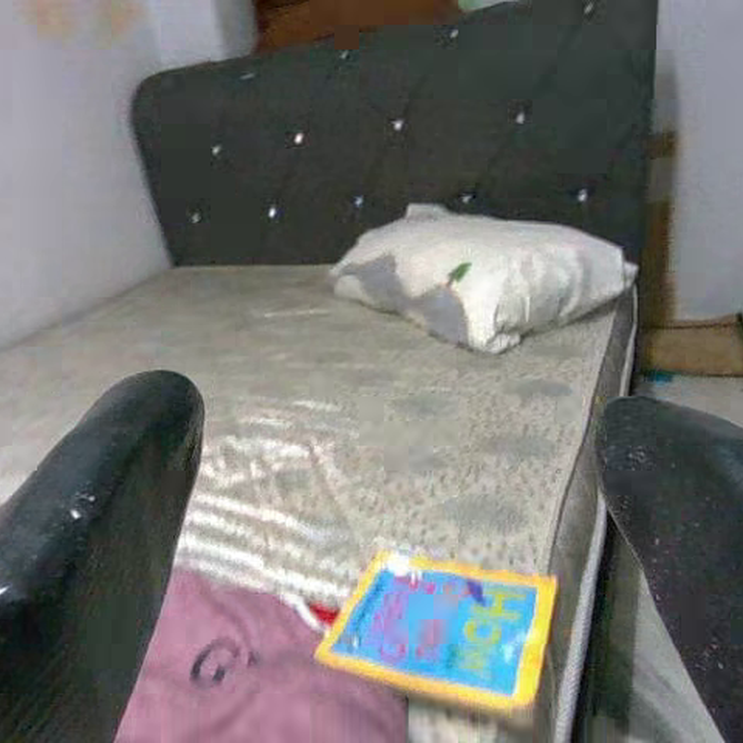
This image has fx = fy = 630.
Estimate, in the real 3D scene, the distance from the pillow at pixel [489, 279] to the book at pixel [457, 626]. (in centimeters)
68.3

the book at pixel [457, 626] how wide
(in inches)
7.2

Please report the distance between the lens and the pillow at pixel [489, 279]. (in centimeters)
110.3

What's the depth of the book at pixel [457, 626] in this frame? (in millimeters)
556

